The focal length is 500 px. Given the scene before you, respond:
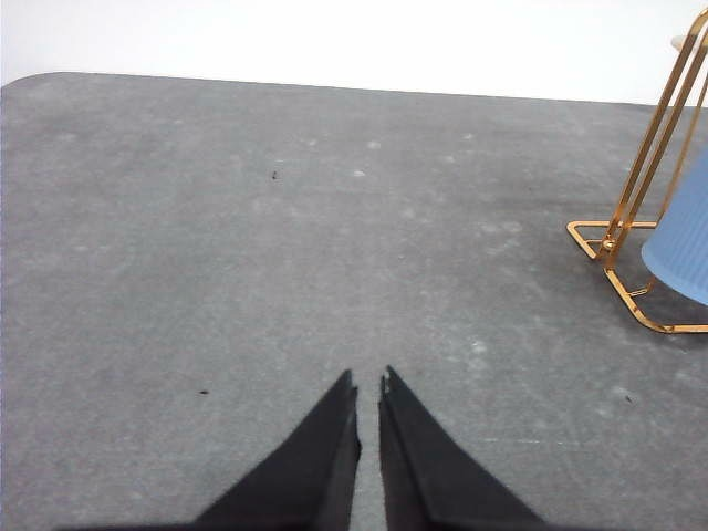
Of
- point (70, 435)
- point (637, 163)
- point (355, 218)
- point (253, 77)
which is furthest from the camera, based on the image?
point (253, 77)

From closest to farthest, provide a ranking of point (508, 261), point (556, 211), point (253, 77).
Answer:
point (508, 261) → point (556, 211) → point (253, 77)

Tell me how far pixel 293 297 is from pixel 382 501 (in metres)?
0.143

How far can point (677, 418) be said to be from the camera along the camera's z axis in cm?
26.1

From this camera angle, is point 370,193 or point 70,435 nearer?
point 70,435

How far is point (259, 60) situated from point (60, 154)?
30.0 centimetres

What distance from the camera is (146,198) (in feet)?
1.340

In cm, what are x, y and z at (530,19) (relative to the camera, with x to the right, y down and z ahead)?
(20.7, -31.4, 64.6)

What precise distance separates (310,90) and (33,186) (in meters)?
0.373

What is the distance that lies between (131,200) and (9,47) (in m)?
0.437

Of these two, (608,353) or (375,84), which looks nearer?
(608,353)

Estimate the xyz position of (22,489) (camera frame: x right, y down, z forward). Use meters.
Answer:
(-0.142, 0.092, 0.205)

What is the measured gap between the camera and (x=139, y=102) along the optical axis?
0.594 metres

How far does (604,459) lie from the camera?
238mm

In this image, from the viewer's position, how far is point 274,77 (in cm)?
68.2

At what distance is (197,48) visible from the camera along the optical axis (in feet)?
2.160

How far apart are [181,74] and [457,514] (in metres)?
0.722

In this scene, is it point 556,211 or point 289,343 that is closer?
point 289,343

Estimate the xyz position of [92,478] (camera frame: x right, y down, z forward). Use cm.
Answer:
(-11.6, 9.0, 21.2)

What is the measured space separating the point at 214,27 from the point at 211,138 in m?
0.218

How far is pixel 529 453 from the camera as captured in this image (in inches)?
9.36

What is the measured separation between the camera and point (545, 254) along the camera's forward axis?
0.381 meters

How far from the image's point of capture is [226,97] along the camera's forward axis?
63.0 cm
